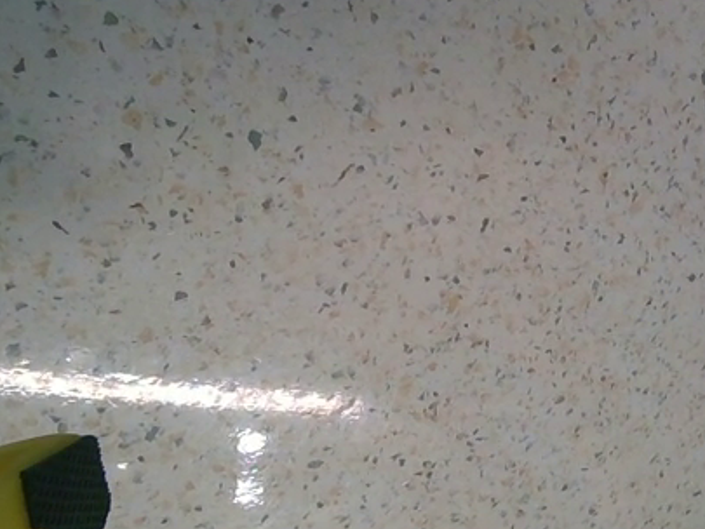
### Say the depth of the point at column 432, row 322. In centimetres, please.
Around 19.5 centimetres.

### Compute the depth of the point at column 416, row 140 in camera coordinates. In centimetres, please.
Around 17.3 centimetres.

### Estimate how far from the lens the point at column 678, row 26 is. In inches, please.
Around 7.9 inches.

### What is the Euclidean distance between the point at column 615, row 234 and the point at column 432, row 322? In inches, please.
Around 2.9 inches.

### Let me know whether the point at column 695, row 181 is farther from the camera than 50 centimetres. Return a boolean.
False

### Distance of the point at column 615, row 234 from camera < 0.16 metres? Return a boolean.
False

